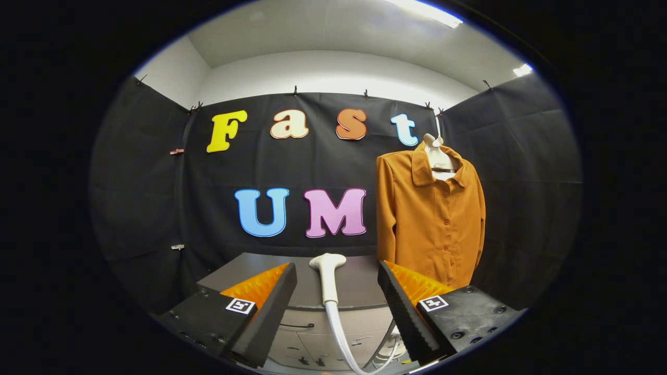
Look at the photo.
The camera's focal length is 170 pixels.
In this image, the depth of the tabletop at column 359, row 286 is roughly 0.384 meters.
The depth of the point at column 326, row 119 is 1.009 meters.
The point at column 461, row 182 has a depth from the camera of 0.460 meters.
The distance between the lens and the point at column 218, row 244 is 0.857 meters.
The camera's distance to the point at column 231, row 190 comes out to 0.889 meters.
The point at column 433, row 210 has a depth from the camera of 0.457 meters.
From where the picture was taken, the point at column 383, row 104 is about 1.084 meters away.
